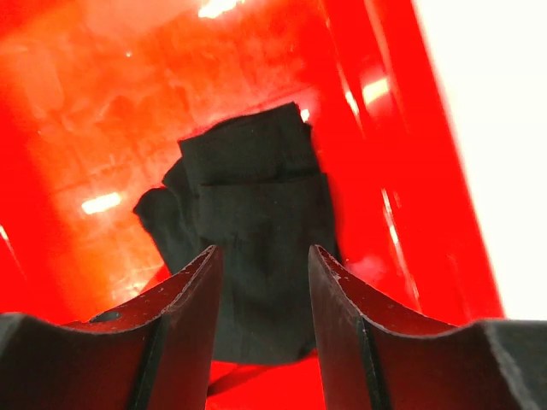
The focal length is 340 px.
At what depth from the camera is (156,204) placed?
0.646 ft

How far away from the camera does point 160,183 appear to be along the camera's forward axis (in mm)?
199

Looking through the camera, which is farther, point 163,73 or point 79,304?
point 79,304

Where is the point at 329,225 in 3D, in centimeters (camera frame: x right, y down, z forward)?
(3.0, 1.0, 18.1)

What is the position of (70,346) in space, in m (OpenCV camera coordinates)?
(-0.026, 0.017, 0.042)

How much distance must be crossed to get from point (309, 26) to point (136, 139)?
0.378 ft

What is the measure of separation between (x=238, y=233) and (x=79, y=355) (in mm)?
135

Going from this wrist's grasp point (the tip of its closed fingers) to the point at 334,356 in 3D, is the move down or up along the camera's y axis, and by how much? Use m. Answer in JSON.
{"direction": "down", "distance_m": 0.019}

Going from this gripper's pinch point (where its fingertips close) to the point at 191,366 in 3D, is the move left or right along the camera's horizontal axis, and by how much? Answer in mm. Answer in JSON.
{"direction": "left", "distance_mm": 18}

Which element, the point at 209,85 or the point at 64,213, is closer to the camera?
the point at 209,85

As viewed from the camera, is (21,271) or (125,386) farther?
(21,271)

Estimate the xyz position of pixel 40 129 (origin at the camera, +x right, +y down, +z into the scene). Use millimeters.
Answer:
(-146, -49, 208)

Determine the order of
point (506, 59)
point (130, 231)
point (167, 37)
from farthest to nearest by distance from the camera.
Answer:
point (130, 231) > point (167, 37) > point (506, 59)

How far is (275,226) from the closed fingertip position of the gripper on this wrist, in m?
0.031

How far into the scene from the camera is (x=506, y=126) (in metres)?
0.163

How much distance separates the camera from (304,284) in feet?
0.604

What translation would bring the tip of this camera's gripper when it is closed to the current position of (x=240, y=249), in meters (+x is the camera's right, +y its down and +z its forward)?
(-0.014, 0.002, 0.030)

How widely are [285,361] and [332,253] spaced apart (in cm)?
7.0

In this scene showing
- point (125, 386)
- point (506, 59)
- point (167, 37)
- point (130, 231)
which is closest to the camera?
point (125, 386)

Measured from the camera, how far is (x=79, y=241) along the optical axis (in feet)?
0.723

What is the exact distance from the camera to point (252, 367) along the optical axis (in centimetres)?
20.8

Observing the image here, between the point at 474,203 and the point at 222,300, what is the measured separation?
0.144m

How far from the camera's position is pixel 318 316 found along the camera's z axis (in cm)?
11.7

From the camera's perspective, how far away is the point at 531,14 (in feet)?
0.496

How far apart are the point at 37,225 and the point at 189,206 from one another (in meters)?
0.118

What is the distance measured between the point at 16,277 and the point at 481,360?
11.21 inches

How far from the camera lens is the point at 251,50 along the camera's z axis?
172mm
